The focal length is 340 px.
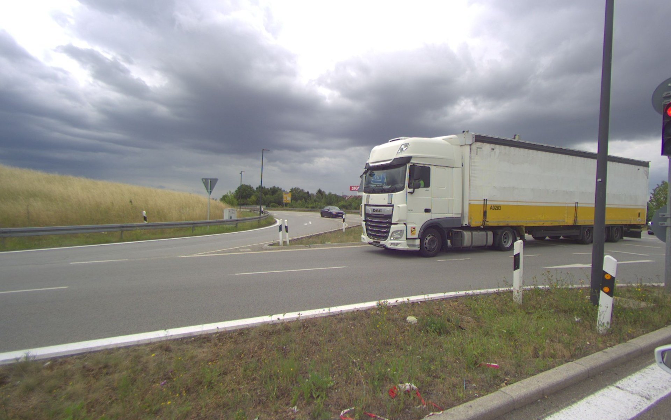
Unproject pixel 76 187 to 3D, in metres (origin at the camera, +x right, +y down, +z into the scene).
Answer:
(-18.50, -1.68, 24.28)

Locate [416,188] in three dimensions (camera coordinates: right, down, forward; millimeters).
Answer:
(2515, -739, 10977)

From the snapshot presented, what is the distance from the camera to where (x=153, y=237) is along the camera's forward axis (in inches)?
646

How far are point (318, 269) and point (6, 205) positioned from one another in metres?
18.4

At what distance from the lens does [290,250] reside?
11782 mm

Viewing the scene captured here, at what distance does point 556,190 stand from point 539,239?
2.64 m

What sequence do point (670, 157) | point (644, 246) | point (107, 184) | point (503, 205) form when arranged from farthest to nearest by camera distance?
point (107, 184)
point (644, 246)
point (503, 205)
point (670, 157)

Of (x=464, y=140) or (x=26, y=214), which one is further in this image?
(x=26, y=214)

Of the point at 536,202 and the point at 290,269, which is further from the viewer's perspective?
the point at 536,202

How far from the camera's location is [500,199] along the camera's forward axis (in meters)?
12.8

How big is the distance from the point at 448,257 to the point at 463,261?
0.95 meters

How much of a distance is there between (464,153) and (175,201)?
2272 centimetres

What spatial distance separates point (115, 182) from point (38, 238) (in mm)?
22779

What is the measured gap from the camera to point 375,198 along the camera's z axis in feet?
41.6

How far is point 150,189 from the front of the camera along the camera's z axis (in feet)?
106

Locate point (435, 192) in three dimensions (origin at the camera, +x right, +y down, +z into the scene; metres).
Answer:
(3.24, -0.63, 11.35)

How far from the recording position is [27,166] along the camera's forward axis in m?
35.0

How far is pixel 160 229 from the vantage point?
18426 mm

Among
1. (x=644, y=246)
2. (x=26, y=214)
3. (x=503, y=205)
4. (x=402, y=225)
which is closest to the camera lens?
(x=402, y=225)

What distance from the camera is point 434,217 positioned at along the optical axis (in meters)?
11.3

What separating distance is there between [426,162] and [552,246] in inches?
263

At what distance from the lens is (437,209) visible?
11.4 m

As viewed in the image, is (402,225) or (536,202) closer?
(402,225)
